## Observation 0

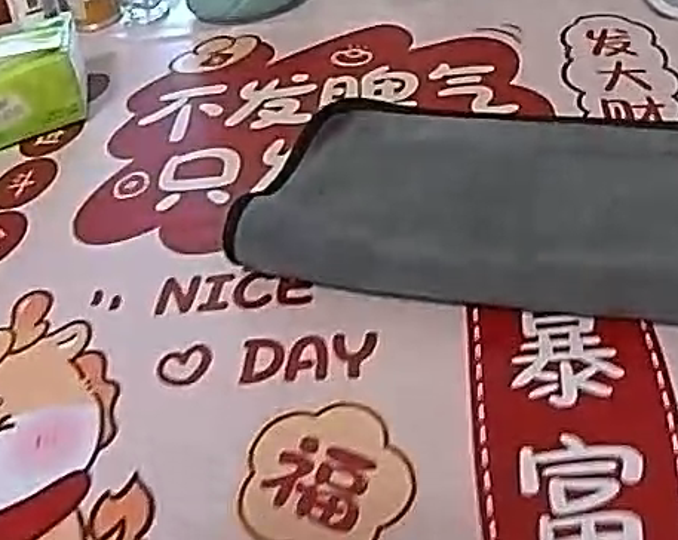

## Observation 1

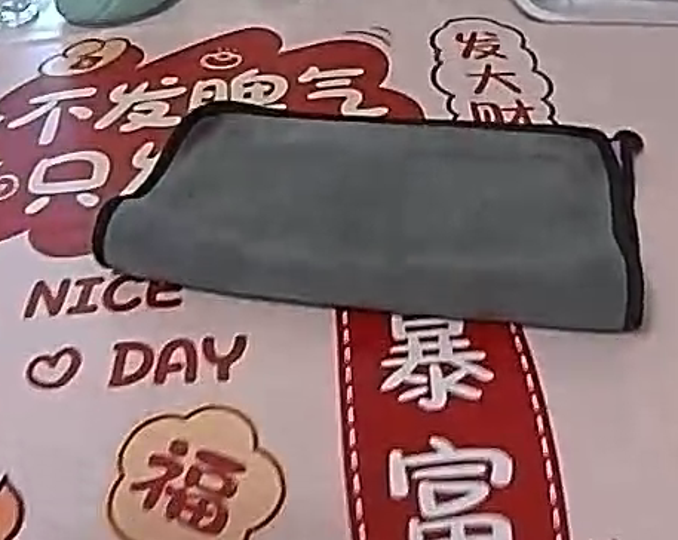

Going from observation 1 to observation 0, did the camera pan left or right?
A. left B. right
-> A
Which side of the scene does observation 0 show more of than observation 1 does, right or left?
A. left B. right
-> A
